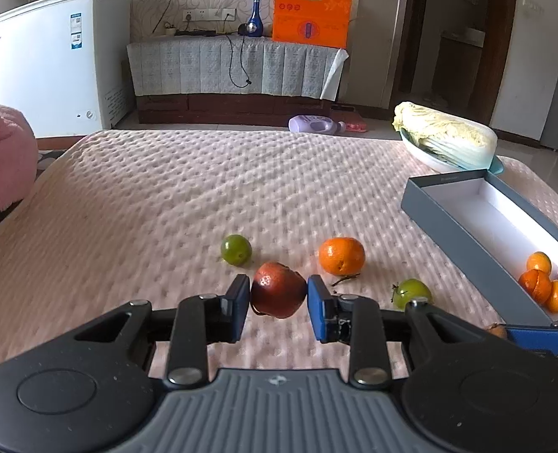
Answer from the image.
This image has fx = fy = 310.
Q: The surface at (x=26, y=281) and the surface at (x=457, y=4): which one is nearer to the camera?
A: The surface at (x=26, y=281).
Q: Compare the depth of the surface at (x=478, y=228) and the surface at (x=513, y=128). Which is farther?
A: The surface at (x=513, y=128).
Q: If you measured straight from the surface at (x=457, y=4) to the surface at (x=26, y=281) with a ruler, what would you get? [metres]
A: 4.07 m.
Q: Give me the range from the camera to the surface at (x=287, y=7). [metres]
A: 1.36 m.
Q: The surface at (x=360, y=64) or the surface at (x=497, y=291), farther from camera?
A: The surface at (x=360, y=64).
Q: I'd like to know the distance between the surface at (x=513, y=128) and the surface at (x=497, y=291). [metres]
A: 2.98 m.
